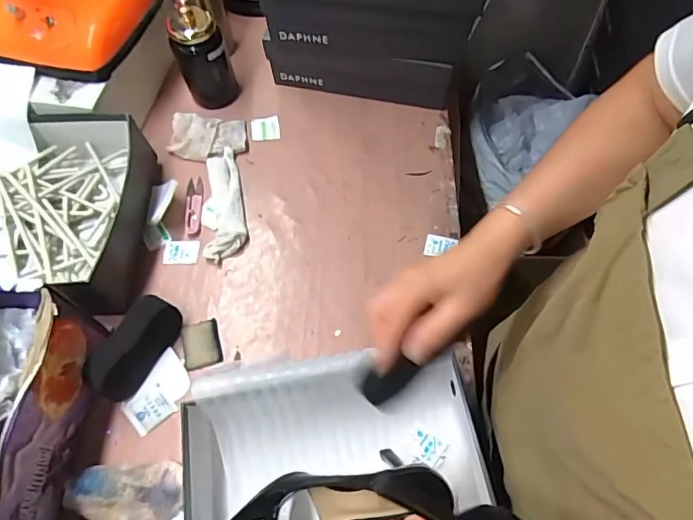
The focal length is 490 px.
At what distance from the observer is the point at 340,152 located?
779 mm

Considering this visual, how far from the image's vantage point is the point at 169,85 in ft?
2.697

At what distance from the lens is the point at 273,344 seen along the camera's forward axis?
25.42 inches

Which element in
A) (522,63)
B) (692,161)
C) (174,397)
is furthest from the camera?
(522,63)

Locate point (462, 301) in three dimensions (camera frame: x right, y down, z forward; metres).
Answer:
(0.091, 0.032, 0.378)

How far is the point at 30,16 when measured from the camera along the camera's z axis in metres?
0.675

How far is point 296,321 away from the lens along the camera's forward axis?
0.663m

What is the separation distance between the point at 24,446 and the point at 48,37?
1.670 ft

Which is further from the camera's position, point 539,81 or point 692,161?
point 539,81

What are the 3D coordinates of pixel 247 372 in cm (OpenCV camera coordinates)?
(-10.4, 12.0, 53.3)

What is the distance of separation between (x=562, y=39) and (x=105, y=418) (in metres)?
1.049

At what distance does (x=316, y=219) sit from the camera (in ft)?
2.393

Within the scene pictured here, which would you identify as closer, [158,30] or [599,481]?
[599,481]

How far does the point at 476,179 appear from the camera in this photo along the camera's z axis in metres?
0.942

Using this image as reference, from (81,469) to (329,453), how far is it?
0.272 m

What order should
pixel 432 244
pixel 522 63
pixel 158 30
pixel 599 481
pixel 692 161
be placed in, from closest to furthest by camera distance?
1. pixel 692 161
2. pixel 599 481
3. pixel 432 244
4. pixel 158 30
5. pixel 522 63

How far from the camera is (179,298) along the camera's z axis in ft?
2.229

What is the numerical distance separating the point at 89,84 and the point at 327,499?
0.618 metres

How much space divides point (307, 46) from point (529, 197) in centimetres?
48.7

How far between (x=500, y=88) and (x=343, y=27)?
1.536 feet

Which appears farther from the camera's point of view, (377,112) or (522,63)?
(522,63)

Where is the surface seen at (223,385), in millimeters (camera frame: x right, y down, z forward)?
(-128, 131, 527)

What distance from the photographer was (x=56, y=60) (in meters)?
0.694
